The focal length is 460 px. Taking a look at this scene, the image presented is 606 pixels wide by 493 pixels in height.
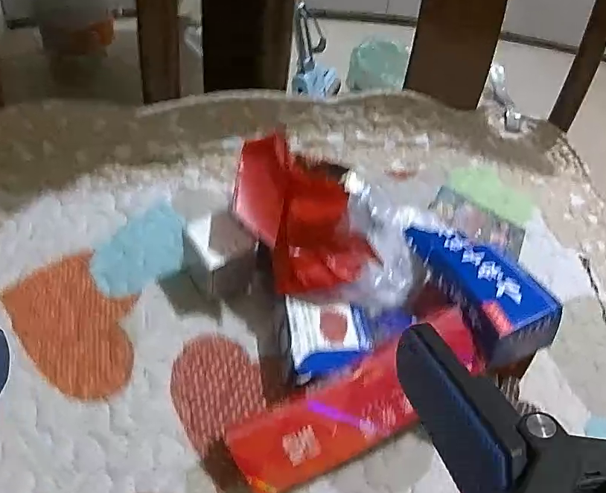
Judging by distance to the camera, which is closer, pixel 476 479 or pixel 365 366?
pixel 476 479

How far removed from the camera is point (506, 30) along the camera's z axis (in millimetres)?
1725

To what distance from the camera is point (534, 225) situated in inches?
15.58

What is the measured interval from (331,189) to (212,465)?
6.54 inches

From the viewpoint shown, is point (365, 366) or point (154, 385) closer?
point (365, 366)

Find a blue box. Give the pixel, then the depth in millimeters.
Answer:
(483, 287), 245 millimeters

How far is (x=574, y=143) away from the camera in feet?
4.375

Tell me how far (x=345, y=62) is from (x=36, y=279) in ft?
4.146

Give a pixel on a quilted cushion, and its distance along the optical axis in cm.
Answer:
[74,451], 22.0 cm

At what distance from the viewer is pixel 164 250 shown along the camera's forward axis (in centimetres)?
31.8

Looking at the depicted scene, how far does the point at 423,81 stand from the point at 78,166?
331 mm

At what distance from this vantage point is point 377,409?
22.2 cm

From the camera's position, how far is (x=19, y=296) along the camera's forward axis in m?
0.274

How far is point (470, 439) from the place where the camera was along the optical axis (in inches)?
3.20

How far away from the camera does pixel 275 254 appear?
0.863ft

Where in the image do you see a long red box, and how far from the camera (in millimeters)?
[349, 414], 220 millimeters

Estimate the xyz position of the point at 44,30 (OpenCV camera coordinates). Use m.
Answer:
(-0.711, -0.606, 1.033)

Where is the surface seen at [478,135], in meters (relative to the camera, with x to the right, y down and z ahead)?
(0.196, -0.114, 0.467)

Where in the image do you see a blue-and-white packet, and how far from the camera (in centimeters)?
[323, 332], 26.0 centimeters

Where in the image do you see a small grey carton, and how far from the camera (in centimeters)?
[222,254], 26.4 centimeters

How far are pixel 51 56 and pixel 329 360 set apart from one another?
1304mm

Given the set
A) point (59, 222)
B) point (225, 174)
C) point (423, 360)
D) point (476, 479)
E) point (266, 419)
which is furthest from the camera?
point (225, 174)
